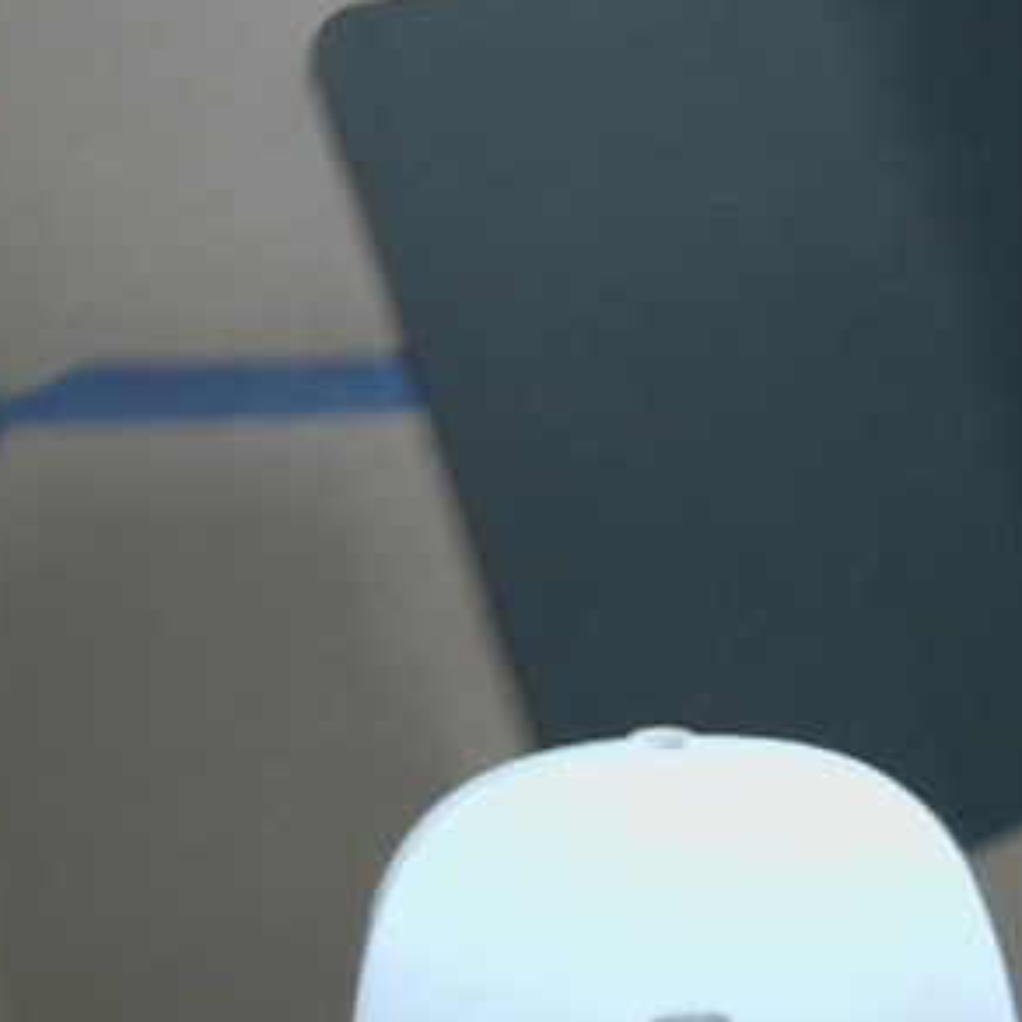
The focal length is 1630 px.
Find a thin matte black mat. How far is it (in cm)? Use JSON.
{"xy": [918, 379], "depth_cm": 27.7}
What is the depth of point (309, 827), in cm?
24.0
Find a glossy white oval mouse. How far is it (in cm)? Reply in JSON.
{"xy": [670, 971], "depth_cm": 13.6}
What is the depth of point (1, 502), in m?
0.24
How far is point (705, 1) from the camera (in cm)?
29.2
